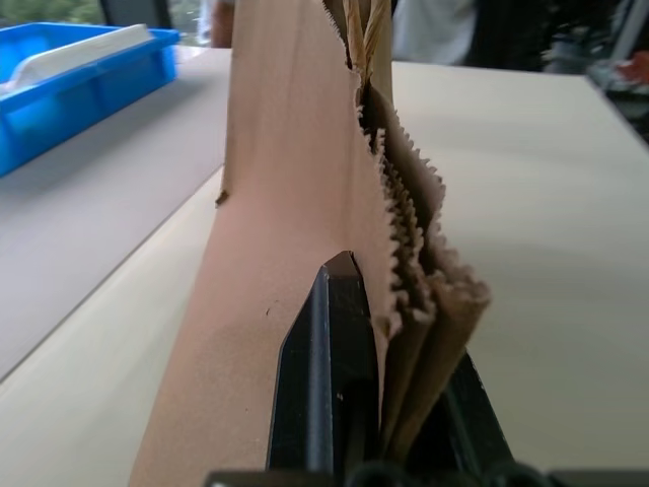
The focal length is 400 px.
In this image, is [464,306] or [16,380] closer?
[464,306]

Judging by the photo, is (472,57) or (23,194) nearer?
(23,194)

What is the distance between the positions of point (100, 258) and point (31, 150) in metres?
0.186

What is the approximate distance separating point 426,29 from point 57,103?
2.504 feet

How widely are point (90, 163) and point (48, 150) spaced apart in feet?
0.183

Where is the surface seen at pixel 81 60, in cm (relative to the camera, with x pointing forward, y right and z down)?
(39.0, -24.2, -18.3)

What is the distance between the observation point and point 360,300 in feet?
0.235

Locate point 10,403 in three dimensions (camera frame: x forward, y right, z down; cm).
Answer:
(17.4, -13.9, 7.0)

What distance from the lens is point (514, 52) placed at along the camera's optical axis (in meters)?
0.859

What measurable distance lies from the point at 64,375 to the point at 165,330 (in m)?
0.048

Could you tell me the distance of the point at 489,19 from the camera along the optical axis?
0.838 meters

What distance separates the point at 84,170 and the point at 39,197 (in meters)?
0.046

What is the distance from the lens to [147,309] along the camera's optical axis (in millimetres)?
217

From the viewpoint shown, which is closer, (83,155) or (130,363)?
(130,363)

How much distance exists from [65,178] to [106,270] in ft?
0.484

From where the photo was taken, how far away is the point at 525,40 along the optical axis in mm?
849

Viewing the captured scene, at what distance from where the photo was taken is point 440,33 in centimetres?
86.7

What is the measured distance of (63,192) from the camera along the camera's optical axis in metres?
0.317

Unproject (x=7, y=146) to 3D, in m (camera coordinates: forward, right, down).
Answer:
(0.332, -0.268, -0.083)

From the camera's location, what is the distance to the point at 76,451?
0.155 metres

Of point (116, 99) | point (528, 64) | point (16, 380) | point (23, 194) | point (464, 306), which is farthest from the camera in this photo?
point (528, 64)

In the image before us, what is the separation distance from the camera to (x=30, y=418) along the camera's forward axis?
0.168 m

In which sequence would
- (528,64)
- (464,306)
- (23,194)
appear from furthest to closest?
(528,64), (23,194), (464,306)
